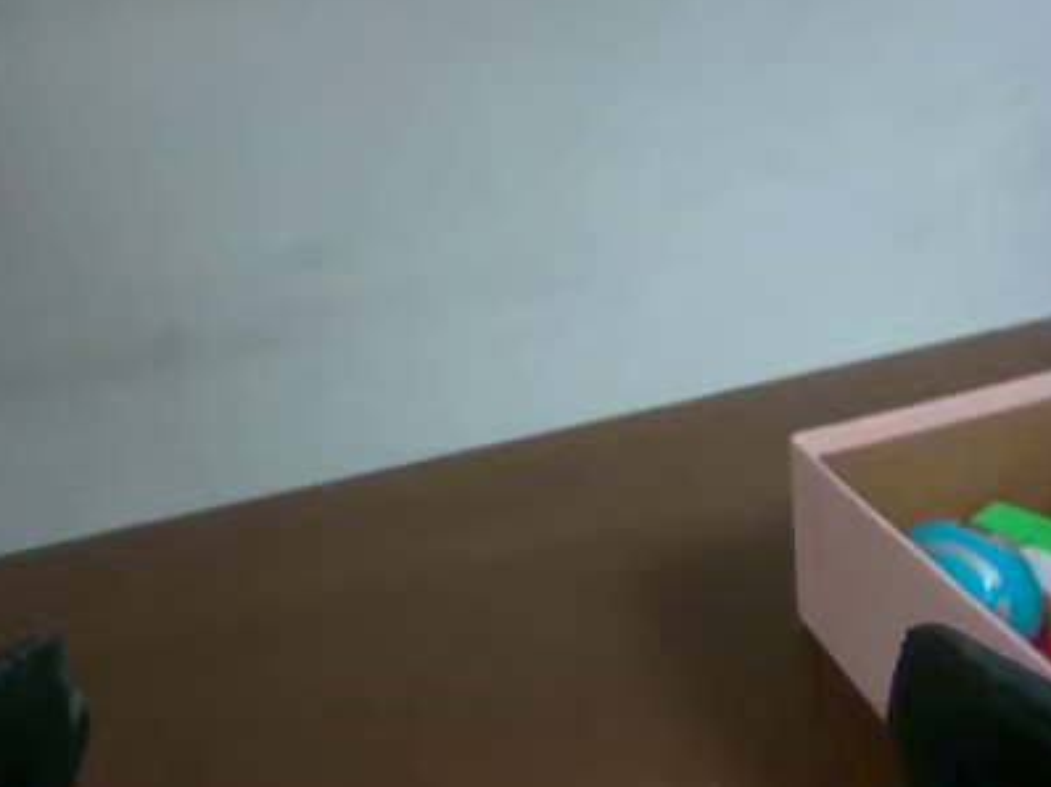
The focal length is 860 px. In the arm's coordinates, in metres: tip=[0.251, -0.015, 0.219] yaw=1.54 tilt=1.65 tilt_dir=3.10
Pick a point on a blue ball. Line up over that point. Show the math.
Blue ball: at (986, 566)
Where the gripper would land: below the picture
Offset right in the picture ~ 0.161 m
Offset up in the picture ~ 0.195 m
Picture right, in the arm's axes = (cos(yaw), sin(yaw)) = (cos(1.54), sin(1.54)) = (0.031, 1.000)
Picture up, in the arm's axes = (-sin(yaw), cos(yaw)) = (-1.000, 0.031)
Move = offset right * picture right + offset up * picture up = 0.161 * (0.031, 1.000) + 0.195 * (-1.000, 0.031) = (-0.190, 0.167) m
New position = tip + move = (0.251, -0.015) + (-0.190, 0.167) = (0.061, 0.152) m
Distance to move = sqrt((-0.190)**2 + 0.167**2) = 0.253 m
Lined up before moving (within 0.02 m)? 0.253 >= 0.02, so no
